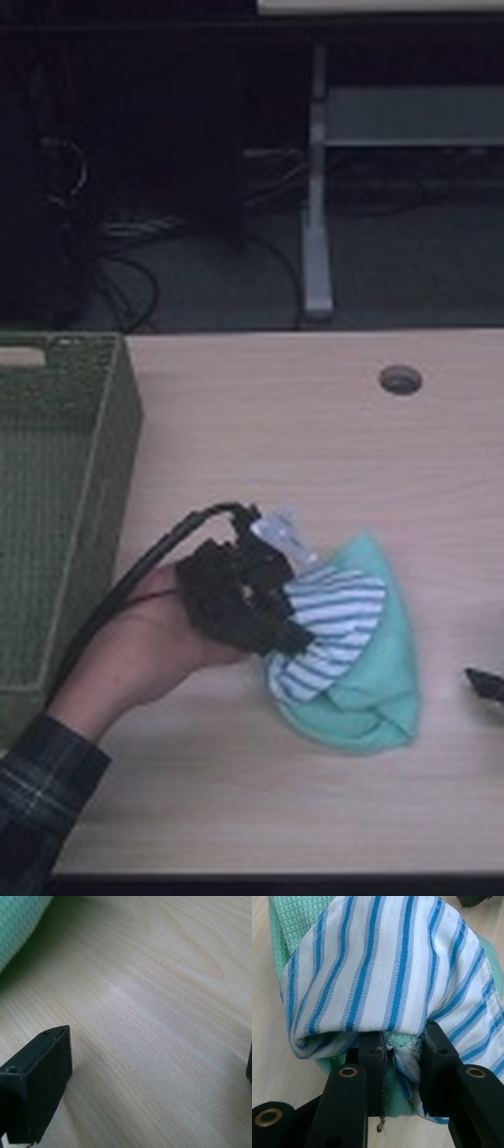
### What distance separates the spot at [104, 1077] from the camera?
0.104 metres

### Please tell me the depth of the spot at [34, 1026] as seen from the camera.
0.118 metres

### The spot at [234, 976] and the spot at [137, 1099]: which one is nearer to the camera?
the spot at [137, 1099]

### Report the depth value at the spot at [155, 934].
0.147 metres

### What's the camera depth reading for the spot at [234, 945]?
0.140 metres

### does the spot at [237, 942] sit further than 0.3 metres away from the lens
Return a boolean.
false

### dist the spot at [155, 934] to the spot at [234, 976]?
0.057 metres

